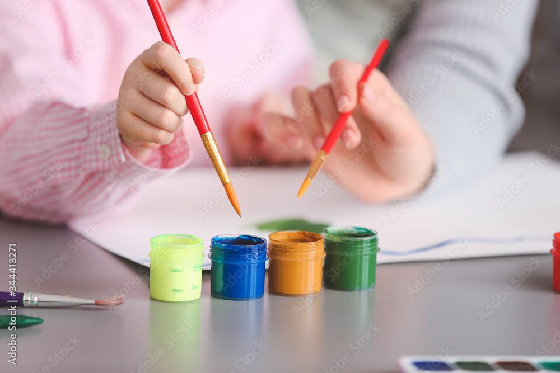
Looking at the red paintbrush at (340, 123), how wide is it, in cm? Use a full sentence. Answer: The span of the red paintbrush at (340, 123) from edge to edge is 0.7 cm.
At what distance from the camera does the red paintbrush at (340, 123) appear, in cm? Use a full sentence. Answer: Seen from the camera, the red paintbrush at (340, 123) lies at a depth of 58.7 cm.
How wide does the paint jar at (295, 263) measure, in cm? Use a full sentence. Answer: Side to side, the width of the paint jar at (295, 263) is about 3.2 cm.
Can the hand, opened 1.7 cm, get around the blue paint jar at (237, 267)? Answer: No
